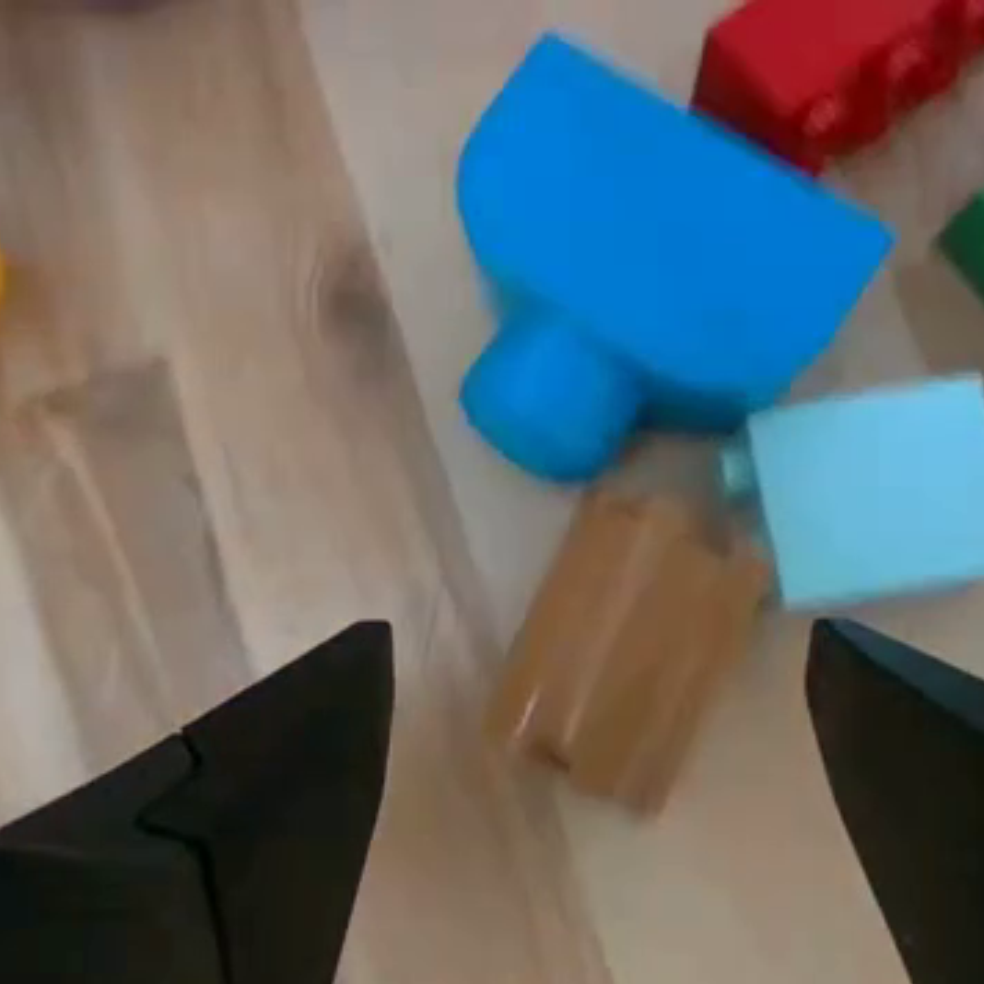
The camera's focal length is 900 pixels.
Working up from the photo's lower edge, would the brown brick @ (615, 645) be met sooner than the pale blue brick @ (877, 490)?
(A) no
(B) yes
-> (B) yes
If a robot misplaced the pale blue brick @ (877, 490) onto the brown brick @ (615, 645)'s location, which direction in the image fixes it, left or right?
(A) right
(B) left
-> (A) right
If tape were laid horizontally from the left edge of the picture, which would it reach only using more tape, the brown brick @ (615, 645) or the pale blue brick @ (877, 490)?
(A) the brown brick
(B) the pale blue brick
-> (B) the pale blue brick
